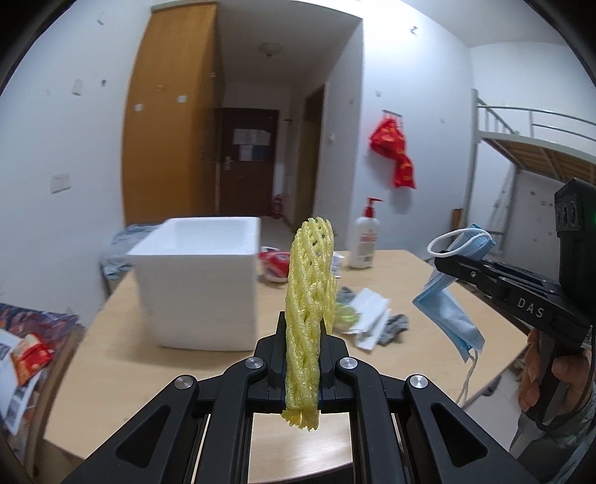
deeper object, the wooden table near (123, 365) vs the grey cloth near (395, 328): the grey cloth
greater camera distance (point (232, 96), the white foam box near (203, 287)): point (232, 96)
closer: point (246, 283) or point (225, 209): point (246, 283)
